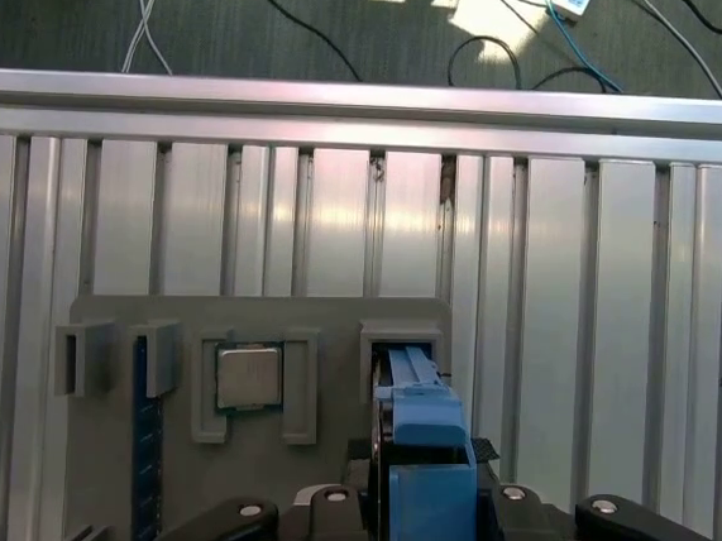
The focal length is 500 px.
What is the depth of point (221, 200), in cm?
28.0
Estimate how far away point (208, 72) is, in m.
1.131
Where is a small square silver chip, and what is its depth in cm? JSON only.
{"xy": [249, 369], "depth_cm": 25.9}
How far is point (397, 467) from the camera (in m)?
0.123
